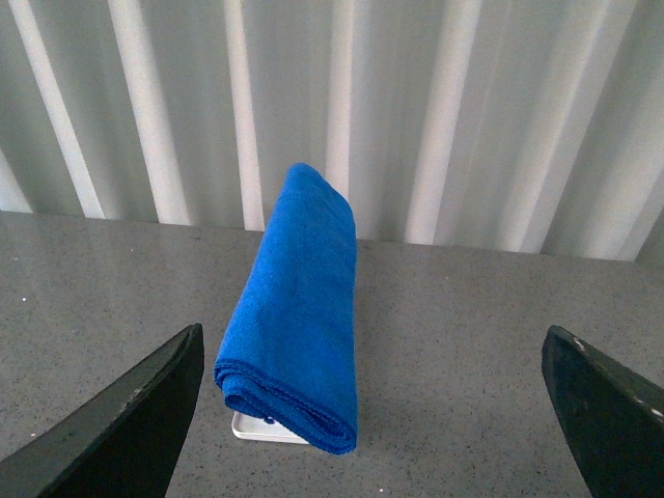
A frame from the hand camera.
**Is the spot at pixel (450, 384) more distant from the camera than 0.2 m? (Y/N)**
Y.

